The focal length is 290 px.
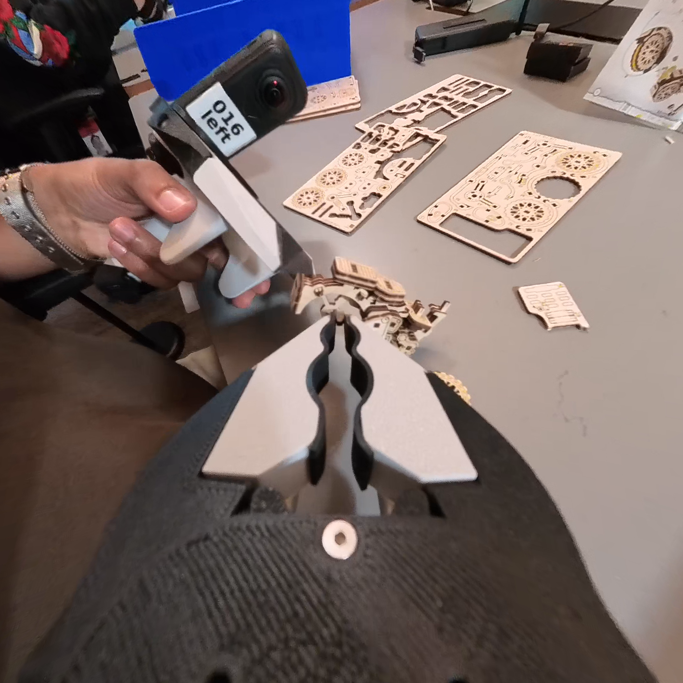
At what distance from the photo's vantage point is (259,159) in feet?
1.155

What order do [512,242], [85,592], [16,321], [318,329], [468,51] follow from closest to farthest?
[85,592]
[318,329]
[16,321]
[512,242]
[468,51]

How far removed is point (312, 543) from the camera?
0.162 feet

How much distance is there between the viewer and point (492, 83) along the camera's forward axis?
0.356m

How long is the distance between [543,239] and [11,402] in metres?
0.340

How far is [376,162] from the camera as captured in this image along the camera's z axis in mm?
303

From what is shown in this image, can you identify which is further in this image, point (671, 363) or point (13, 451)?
point (671, 363)

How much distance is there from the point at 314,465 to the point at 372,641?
0.119 feet

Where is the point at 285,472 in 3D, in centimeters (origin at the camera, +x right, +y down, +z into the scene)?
(-1.3, 3.0, 6.6)

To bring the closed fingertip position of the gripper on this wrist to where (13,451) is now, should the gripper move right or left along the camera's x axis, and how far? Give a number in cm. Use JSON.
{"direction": "left", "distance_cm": 14.1}

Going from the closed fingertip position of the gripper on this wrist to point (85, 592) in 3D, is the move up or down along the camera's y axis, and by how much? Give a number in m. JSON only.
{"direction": "down", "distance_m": 0.055}

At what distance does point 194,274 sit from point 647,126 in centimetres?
42.4

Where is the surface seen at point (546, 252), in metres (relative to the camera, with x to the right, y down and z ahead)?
(0.151, -0.066, 0.211)

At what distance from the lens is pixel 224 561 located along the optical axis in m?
0.047

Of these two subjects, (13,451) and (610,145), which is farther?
(610,145)

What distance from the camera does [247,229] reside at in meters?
0.129

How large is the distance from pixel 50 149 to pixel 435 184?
3.033 feet

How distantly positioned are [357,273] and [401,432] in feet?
0.302

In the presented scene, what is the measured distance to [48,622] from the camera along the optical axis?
90 millimetres

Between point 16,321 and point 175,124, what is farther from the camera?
point 16,321

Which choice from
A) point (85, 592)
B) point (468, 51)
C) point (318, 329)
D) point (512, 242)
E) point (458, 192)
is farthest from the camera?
point (468, 51)

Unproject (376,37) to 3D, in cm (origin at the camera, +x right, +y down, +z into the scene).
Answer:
(6.2, -54.2, 51.1)

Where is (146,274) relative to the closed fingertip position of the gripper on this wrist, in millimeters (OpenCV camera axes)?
(-131, -31, 40)

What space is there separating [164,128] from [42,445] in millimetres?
164

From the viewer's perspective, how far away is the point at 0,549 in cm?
9.8

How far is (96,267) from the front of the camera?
0.235 metres

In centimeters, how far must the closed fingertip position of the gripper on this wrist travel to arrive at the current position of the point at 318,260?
10.9
